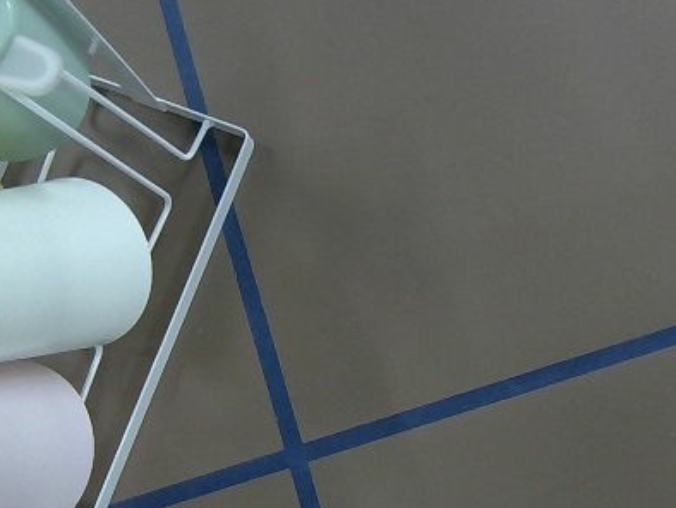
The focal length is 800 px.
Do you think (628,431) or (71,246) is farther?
(628,431)

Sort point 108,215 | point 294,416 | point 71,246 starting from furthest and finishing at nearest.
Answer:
point 294,416 > point 108,215 > point 71,246

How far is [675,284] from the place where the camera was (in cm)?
40.5

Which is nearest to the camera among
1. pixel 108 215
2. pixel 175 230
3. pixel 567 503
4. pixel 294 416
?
pixel 108 215

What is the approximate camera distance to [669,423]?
0.391 m

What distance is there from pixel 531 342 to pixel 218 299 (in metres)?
0.169

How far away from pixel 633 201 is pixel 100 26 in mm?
318

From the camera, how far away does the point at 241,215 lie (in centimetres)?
44.6

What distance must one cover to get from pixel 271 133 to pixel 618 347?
221 mm

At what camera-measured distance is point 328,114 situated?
0.451 m

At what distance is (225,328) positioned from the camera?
1.426ft

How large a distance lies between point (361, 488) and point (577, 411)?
118 mm

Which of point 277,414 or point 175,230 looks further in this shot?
point 175,230

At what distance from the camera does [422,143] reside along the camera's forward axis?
17.31 inches

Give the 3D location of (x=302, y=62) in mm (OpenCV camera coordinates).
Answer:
(-19, -108, 459)

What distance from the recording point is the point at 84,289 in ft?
1.061

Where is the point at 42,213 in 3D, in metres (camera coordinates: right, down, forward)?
(-0.114, -0.015, 0.320)

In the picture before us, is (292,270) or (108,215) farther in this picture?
(292,270)

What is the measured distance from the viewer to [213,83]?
1.522 ft

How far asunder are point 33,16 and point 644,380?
32.6 centimetres

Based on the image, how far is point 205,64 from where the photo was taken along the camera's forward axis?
0.467 meters

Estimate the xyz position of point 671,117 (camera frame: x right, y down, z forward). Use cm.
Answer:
(18.0, -7.4, 42.3)

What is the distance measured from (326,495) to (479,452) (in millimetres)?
82
